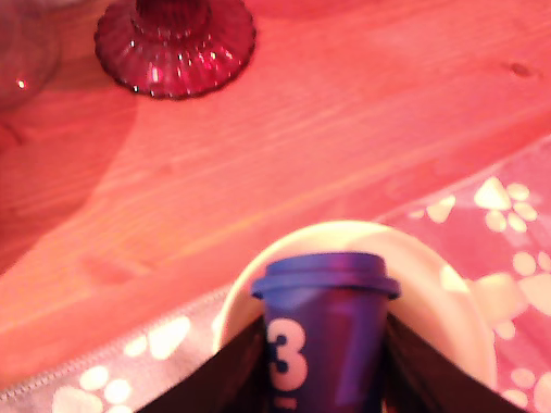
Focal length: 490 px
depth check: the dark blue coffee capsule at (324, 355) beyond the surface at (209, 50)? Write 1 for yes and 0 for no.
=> 0
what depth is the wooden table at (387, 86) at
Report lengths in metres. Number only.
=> 0.282
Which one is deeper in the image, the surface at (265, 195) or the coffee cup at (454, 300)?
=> surface at (265, 195)
